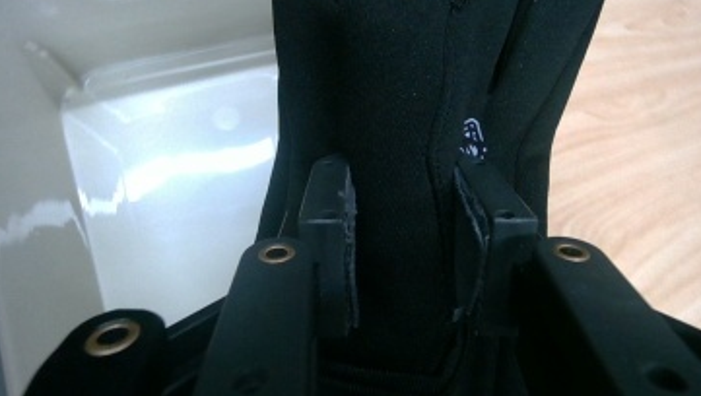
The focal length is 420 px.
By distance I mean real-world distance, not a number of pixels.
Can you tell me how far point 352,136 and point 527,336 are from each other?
0.055 m

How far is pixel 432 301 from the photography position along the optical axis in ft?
0.324

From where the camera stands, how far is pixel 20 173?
19.5 centimetres

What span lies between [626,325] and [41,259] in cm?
22.0

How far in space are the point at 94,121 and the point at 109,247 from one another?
0.075 meters

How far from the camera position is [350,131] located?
98mm

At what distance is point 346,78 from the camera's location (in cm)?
9.7

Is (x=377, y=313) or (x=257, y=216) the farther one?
(x=257, y=216)

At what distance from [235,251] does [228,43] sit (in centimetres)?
13.3

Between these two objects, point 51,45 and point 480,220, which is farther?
point 51,45

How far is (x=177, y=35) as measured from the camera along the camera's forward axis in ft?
0.842

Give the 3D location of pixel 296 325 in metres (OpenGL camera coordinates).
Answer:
(-0.007, -0.018, -0.059)

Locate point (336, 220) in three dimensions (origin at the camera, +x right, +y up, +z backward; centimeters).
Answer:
(-0.2, -0.4, -7.8)

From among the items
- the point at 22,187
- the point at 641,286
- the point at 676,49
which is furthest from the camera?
the point at 676,49

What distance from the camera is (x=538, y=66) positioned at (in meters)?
0.102

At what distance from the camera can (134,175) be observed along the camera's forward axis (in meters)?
0.242

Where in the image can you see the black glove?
(416, 80)

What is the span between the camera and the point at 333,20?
95mm

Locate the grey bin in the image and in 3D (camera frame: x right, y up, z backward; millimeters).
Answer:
(134, 158), at (-122, 23, -245)
